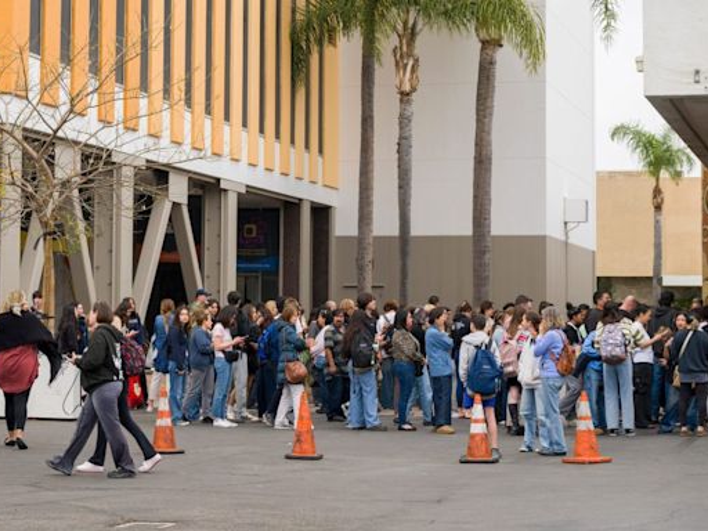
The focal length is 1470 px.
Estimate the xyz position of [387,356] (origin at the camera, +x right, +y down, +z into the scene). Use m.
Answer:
(0.52, 1.40, 22.70)

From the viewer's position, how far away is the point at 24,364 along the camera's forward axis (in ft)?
56.4

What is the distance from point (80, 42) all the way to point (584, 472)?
16050 mm

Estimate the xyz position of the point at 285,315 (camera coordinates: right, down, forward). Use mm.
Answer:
(-988, 729, 21175)

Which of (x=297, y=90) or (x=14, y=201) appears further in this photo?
(x=297, y=90)

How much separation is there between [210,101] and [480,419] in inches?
762

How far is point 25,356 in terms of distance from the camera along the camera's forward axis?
1722cm

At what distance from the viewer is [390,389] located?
24.2 metres

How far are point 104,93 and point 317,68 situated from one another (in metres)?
14.2

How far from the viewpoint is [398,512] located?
1213cm

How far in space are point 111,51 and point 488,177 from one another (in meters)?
12.9

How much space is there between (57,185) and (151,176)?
421 inches

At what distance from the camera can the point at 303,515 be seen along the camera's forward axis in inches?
468

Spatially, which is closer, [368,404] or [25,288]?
[368,404]

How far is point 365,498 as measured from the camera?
13.1m

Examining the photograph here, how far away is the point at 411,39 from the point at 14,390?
76.8 ft

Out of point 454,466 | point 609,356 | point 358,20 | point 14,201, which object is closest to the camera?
point 454,466

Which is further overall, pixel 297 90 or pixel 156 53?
pixel 297 90

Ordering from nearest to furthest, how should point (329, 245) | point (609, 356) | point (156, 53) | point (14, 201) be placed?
point (609, 356), point (14, 201), point (156, 53), point (329, 245)

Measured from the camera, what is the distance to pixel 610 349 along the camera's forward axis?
66.1 ft

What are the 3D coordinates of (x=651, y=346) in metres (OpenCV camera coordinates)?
(4.32, 1.17, 21.33)

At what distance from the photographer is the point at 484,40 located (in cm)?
3674

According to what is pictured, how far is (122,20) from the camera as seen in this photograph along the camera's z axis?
29.8 meters
